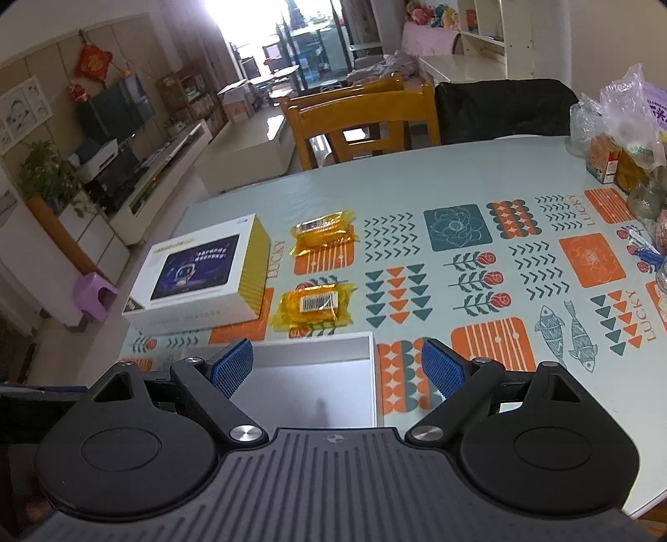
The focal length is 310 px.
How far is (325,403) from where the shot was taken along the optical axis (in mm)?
337

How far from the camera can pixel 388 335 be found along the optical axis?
0.388 meters

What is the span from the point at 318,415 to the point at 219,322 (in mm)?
223

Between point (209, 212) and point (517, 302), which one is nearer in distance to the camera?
point (517, 302)

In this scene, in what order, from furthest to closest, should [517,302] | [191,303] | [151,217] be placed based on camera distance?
1. [151,217]
2. [191,303]
3. [517,302]

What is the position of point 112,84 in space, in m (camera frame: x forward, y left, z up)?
(2.108, 2.307, 1.883)

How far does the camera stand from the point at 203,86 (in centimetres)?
340.3

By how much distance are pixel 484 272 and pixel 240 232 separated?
391 mm

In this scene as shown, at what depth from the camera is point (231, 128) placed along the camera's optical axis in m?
2.509

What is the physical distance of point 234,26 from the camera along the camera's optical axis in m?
3.150

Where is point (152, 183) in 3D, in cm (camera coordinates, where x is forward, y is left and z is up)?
(248.3, 175.8, 80.0)

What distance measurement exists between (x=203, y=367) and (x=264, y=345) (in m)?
0.260

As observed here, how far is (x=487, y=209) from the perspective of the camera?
491 mm

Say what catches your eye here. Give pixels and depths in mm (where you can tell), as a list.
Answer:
- empty white box tray (372,375)
- patterned tablecloth (458,267): 429 mm
- white tablet box lid (200,274): 453 mm

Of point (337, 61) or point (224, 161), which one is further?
point (337, 61)

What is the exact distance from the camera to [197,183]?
2733mm

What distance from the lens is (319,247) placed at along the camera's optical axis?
52.9 centimetres

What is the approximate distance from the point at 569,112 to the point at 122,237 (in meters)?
2.931
